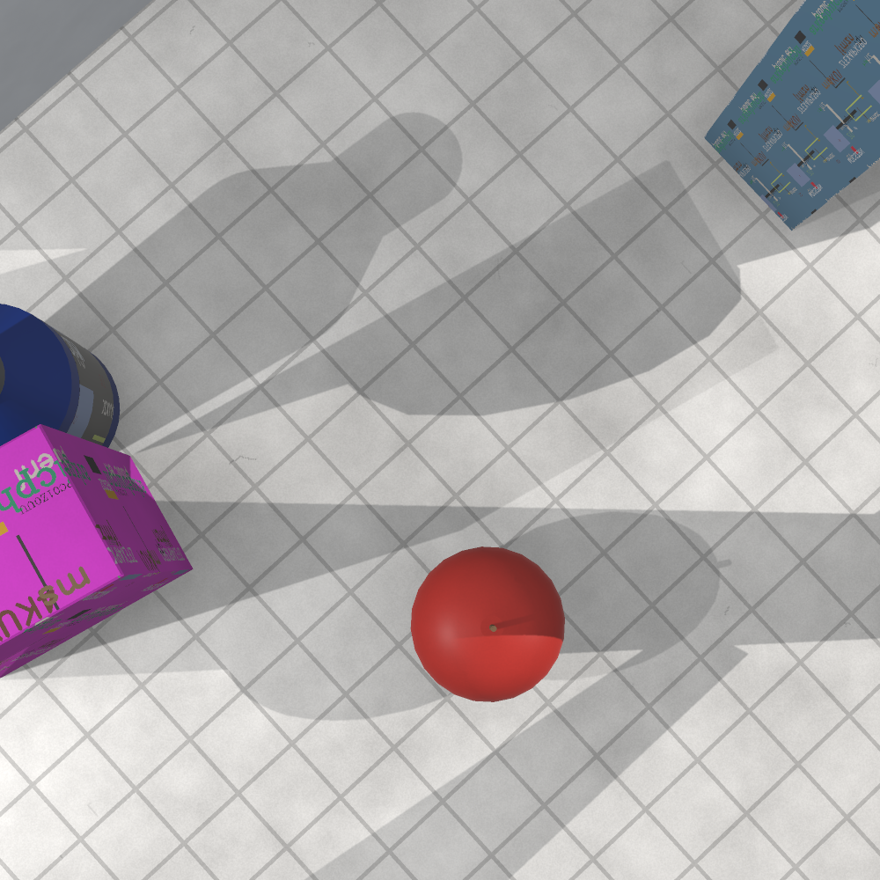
Query: Camera distance of the spot at pixel <221, 739> in centimetres?
Result: I'd estimate 65.4cm.
Query: which one is more distant the spot at pixel <189, 23> or the spot at pixel <7, 326>
Result: The spot at pixel <189, 23> is more distant.
Query: Say the depth of the spot at pixel <530, 682>. [centimetres]
Result: Approximately 61.3cm.
Query: What is the distance between the camera and the spot at pixel <818, 28> in centimetres?
Result: Depth: 51.9cm.
Query: From the camera's viewpoint, is the spot at pixel <855, 186> closer in than the spot at pixel <34, 331>? Write 1 for yes and 0 for no.
Result: 0
Query: how far away is the spot at pixel <7, 326> from the spot at pixel <530, 682>
[centimetres]
Result: Just about 26.1cm.
